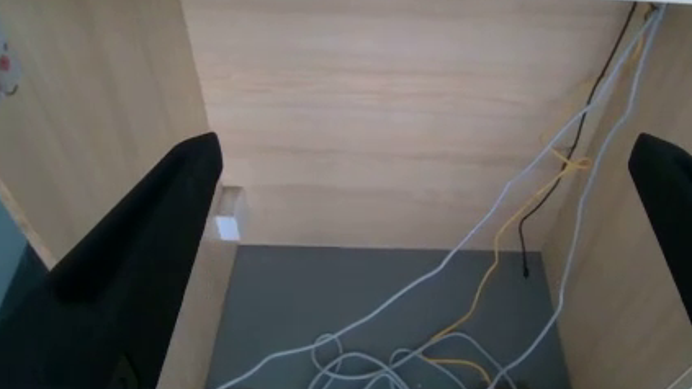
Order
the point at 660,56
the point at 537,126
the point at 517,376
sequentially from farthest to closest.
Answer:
the point at 517,376 > the point at 537,126 > the point at 660,56

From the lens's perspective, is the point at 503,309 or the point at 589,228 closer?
the point at 589,228

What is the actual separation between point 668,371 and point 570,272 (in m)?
0.341

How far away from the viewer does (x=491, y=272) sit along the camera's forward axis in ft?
4.094

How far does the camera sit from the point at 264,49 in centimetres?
89.3

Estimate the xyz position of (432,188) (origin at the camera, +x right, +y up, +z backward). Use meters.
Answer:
(0.184, 0.010, -1.134)

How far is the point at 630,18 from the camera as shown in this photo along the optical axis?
0.812m

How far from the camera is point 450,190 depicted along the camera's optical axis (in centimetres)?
113.6

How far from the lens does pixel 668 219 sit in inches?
4.28

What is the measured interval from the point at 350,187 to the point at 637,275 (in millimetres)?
556

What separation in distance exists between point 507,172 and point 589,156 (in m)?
0.161

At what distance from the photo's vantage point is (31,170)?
18.78 inches

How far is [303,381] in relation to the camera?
44.26 inches

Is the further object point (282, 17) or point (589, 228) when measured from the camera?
point (589, 228)

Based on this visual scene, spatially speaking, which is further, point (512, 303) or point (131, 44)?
point (512, 303)

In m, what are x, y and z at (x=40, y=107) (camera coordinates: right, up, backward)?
(-0.256, 0.074, -0.484)

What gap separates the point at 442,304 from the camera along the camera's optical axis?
1.204 metres

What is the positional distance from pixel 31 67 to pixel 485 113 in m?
0.725

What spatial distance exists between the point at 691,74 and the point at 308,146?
64.5 centimetres

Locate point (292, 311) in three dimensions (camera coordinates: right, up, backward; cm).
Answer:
(-11.2, -25.5, -121.5)

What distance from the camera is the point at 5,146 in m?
0.439

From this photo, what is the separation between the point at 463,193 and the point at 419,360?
356 millimetres

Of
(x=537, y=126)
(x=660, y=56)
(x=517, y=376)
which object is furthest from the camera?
(x=517, y=376)
